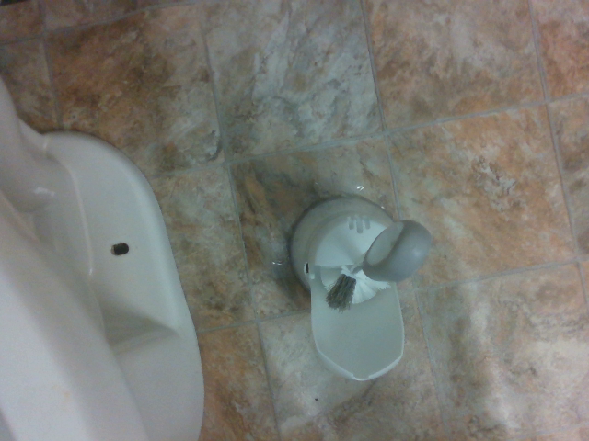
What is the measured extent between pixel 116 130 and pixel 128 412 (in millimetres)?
417

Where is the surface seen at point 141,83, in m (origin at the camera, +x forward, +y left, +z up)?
(0.684, 0.189, 0.160)

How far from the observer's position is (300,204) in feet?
2.230

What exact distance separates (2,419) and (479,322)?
521 millimetres

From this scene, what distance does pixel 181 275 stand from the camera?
0.686 metres

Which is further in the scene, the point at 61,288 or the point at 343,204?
the point at 343,204

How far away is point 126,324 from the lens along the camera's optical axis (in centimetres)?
64.0

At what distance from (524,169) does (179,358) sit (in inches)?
18.19

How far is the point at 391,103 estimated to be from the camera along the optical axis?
675 millimetres

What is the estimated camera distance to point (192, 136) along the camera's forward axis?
683mm

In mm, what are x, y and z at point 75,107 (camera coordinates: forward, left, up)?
(688, 270, 131)

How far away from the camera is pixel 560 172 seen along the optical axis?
0.670 m

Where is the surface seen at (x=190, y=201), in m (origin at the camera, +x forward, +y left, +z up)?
(0.685, 0.130, 0.016)

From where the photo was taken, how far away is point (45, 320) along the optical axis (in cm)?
33.3

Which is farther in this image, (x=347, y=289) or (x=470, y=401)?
(x=470, y=401)

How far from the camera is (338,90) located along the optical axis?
678 millimetres

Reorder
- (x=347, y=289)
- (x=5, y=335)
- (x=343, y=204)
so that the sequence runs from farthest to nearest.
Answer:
(x=343, y=204), (x=347, y=289), (x=5, y=335)

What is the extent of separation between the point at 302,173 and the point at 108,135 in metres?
0.242

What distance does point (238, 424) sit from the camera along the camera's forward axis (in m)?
0.682

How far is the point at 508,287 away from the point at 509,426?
0.165 m

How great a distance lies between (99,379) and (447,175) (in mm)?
468

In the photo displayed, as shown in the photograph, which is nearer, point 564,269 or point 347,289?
point 347,289

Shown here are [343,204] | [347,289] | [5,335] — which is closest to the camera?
[5,335]
